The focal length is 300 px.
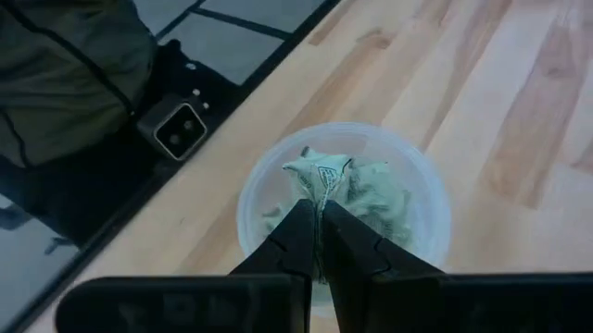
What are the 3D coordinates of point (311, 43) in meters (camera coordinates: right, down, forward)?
(0.022, -0.145, 0.361)

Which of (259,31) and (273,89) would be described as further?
(259,31)

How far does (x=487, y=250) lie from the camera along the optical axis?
0.685 ft

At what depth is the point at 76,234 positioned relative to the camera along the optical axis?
0.27 metres

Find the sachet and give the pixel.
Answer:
(319, 171)

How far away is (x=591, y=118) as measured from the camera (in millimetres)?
248

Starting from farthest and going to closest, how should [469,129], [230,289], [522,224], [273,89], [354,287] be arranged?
[273,89], [469,129], [522,224], [354,287], [230,289]

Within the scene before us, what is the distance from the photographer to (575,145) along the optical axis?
9.37 inches

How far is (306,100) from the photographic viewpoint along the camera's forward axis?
0.31 m

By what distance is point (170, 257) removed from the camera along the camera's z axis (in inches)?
9.67

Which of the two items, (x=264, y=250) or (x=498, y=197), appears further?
(x=498, y=197)

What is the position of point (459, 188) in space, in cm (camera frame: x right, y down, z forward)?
(12.9, 1.8, 23.6)

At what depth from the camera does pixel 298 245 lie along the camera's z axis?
7.2 centimetres

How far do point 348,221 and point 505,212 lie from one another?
194mm

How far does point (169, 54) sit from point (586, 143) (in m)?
0.46

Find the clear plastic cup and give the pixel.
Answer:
(277, 200)

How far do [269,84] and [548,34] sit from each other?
292 mm

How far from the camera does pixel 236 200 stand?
264mm

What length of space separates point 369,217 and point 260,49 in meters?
0.30
